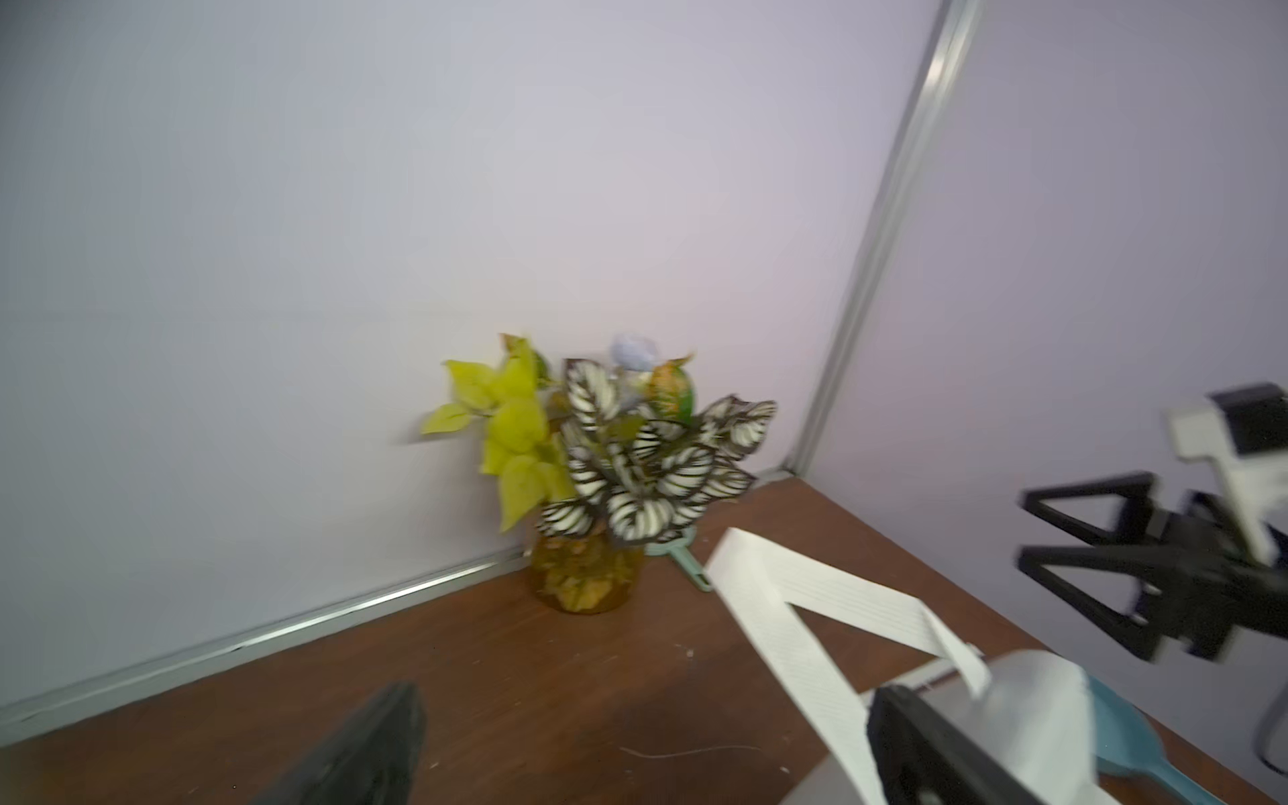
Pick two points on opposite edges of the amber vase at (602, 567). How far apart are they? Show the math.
Physical size ≈ 13.3 cm
Edge pixels: (530, 581), (643, 560)
Size in the image = √((643 − 530)² + (581 − 560)²) = 115 px
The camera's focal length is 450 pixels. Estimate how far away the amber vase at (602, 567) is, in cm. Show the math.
Distance from the camera = focal length × physical size / size in the image = 450 × 13.3 / 115 = 52.0 cm
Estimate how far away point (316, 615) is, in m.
0.456
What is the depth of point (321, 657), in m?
0.431
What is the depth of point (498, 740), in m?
0.393
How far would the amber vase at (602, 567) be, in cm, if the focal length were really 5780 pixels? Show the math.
Distance from the camera = focal length × physical size / size in the image = 5780 × 13.3 / 115 = 668.5 cm
